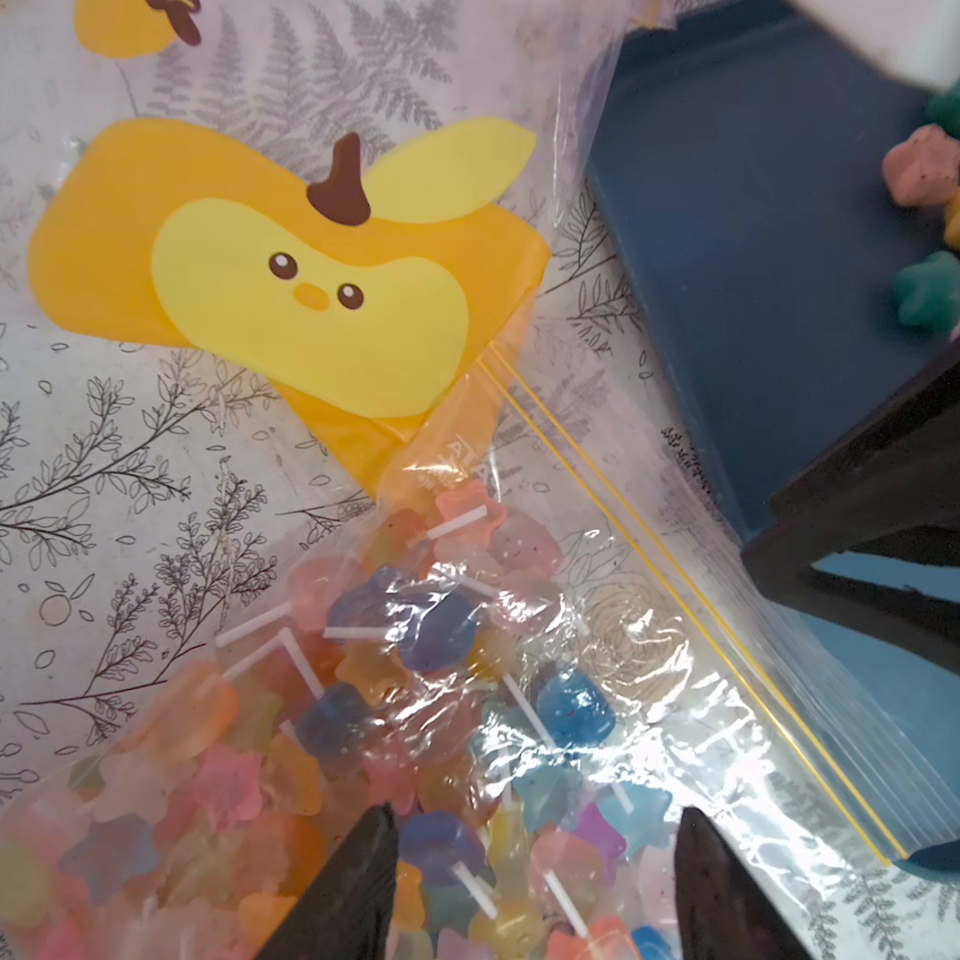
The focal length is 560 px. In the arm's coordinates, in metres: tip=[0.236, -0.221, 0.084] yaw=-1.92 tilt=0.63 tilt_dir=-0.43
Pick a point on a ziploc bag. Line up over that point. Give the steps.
Ziploc bag: pixel (254, 224)
Going straight down, the gripper lands at: (528, 742)
Error right in the picture ~ -0.075 m
Error up in the picture ~ 0.131 m
Picture right, in the arm's axes = (cos(yaw), sin(yaw)) = (cos(-1.92), sin(-1.92)) = (-0.342, -0.940)
Picture up, in the arm's axes = (-sin(yaw), cos(yaw)) = (0.940, -0.342)
Move = error right * picture right + error up * picture up = -0.075 * (-0.342, -0.940) + 0.131 * (0.940, -0.342) = (0.149, 0.026) m
New position = tip + move = (0.236, -0.221) + (0.149, 0.026) = (0.385, -0.195) m
Length of the move = sqrt(0.149**2 + 0.026**2) = 0.151 m
Lined up already (within 0.02 m)? 0.151 >= 0.02, so no
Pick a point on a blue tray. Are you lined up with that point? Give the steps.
Blue tray: pixel (749, 129)
Going straight down, the gripper lands at: (528, 742)
Error right in the picture ~ 0.077 m
Error up in the picture ~ 0.189 m
Picture right, in the arm's axes = (cos(yaw), sin(yaw)) = (cos(-1.92), sin(-1.92)) = (-0.342, -0.940)
Picture up, in the arm's axes = (-sin(yaw), cos(yaw)) = (0.940, -0.342)
Move = error right * picture right + error up * picture up = 0.077 * (-0.342, -0.940) + 0.189 * (0.940, -0.342) = (0.151, -0.137) m
New position = tip + move = (0.236, -0.221) + (0.151, -0.137) = (0.387, -0.358) m
Length of the move = sqrt(0.151**2 + (-0.137)**2) = 0.204 m
Lined up (within 0.02 m)? 0.204 >= 0.02, so no
